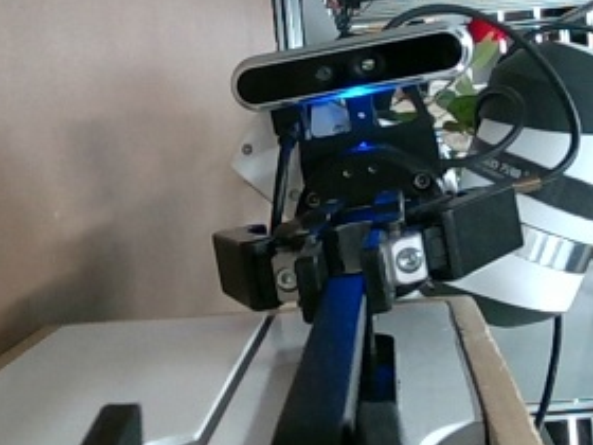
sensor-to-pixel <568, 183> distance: 51.1 cm
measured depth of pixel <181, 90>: 73.2 cm
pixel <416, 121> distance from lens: 42.2 cm
